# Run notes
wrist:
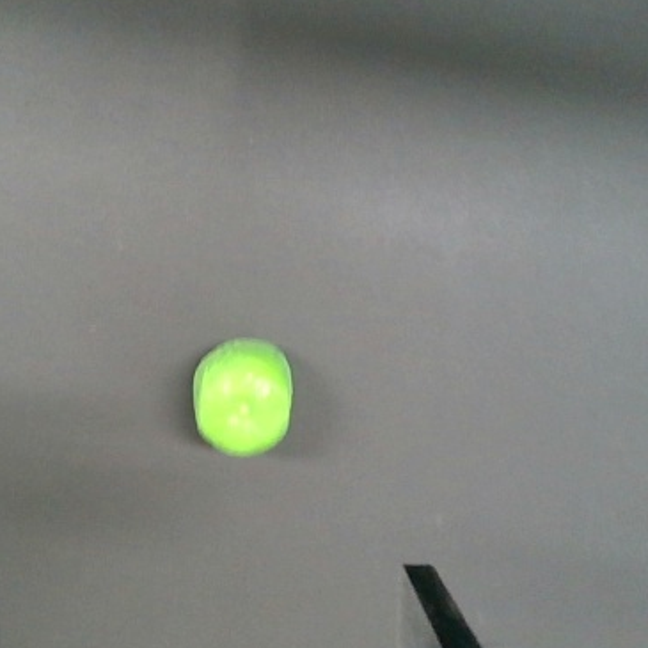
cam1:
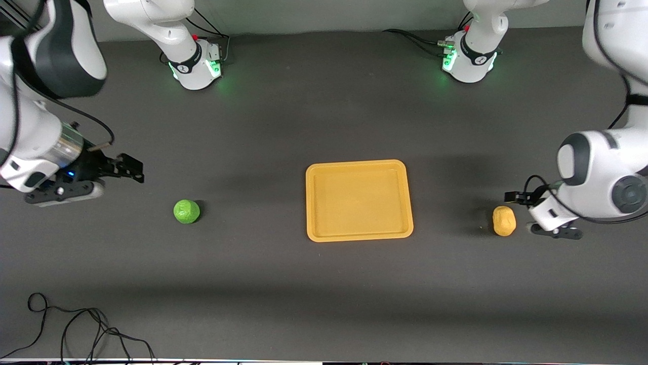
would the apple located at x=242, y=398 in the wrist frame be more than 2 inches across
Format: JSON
{"result": true}
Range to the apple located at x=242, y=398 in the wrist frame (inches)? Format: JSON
{"result_in": 17}
